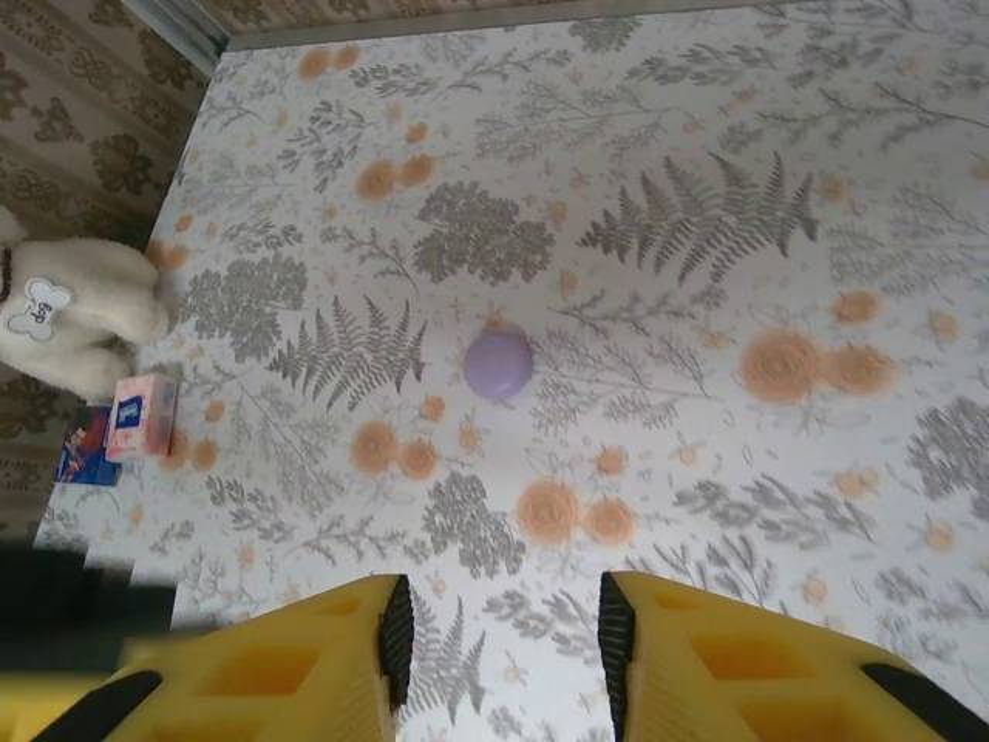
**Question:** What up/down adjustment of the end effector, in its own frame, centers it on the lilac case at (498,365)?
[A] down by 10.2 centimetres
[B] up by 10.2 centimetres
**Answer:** [A] down by 10.2 centimetres

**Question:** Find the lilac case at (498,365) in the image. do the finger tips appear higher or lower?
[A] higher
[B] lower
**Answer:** [B] lower

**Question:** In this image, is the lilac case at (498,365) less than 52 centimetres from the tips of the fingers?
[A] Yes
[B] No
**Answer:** [A] Yes

